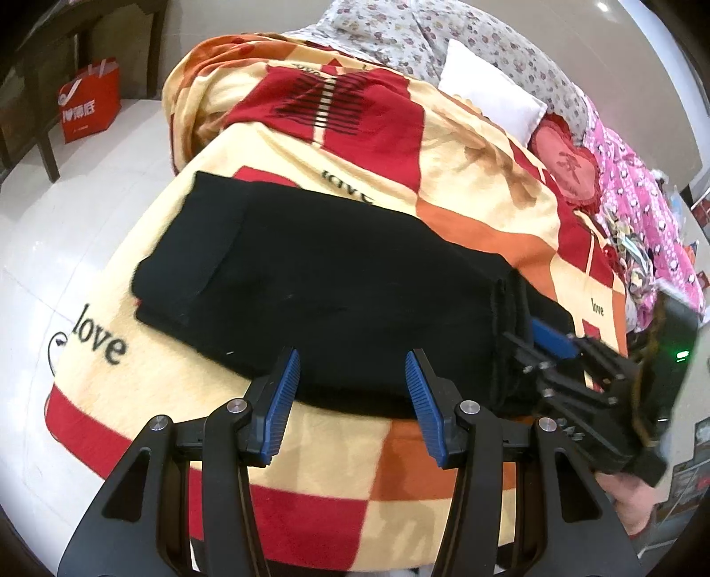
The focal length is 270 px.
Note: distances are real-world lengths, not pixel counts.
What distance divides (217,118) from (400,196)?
30.6 centimetres

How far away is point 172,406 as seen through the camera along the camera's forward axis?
12.1cm

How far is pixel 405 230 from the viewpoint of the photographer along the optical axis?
19.8cm

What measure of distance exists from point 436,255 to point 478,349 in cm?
7.9

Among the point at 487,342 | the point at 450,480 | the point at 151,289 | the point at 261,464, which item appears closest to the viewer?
the point at 261,464

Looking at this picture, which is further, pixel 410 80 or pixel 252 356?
pixel 410 80

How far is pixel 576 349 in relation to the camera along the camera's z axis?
16.4 cm

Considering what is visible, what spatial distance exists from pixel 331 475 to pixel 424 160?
1.086 ft

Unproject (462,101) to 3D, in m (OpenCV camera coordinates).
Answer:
(0.309, -0.522, 0.580)

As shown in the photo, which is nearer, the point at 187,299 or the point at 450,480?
the point at 187,299

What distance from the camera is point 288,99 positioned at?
0.269 metres

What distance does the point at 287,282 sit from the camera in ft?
0.521

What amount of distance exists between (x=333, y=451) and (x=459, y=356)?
0.350 ft

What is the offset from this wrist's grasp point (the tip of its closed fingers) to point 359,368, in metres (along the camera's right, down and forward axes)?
(0.005, 0.011, 0.021)

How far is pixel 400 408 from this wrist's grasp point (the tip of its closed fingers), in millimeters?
62

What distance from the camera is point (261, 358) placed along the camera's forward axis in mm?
134

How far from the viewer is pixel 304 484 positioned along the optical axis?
127 mm

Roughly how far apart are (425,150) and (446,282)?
0.198m

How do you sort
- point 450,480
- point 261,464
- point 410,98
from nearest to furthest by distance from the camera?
point 261,464, point 450,480, point 410,98

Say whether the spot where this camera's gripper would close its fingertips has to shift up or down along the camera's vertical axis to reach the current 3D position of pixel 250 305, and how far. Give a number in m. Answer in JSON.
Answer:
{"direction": "up", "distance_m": 0.026}

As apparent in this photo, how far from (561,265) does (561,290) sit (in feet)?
0.159

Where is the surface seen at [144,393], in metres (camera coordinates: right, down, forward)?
(-0.121, 0.061, 0.117)

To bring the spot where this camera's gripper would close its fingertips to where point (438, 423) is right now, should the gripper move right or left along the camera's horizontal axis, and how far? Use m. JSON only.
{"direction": "right", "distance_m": 0.027}

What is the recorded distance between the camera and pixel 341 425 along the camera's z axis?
0.151 meters

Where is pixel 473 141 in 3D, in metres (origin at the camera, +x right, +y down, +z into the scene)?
(0.162, -0.196, 0.298)

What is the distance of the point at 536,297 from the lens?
0.763 feet

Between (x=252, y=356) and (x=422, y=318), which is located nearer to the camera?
(x=252, y=356)
